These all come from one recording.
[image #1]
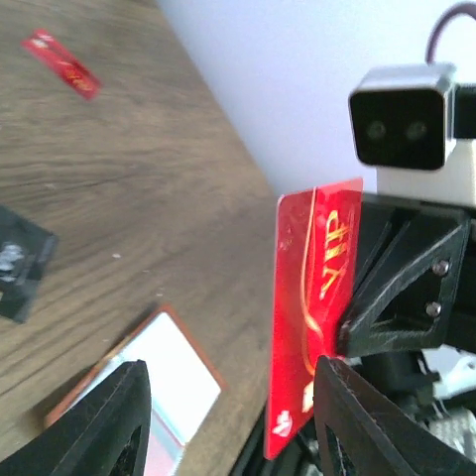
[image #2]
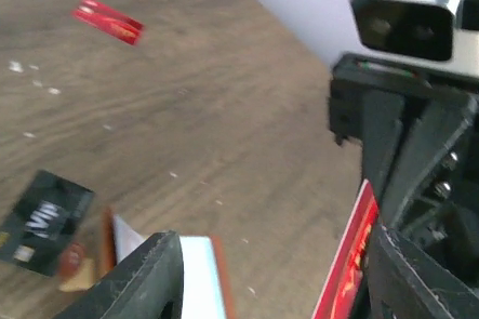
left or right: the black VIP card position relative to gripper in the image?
Left.
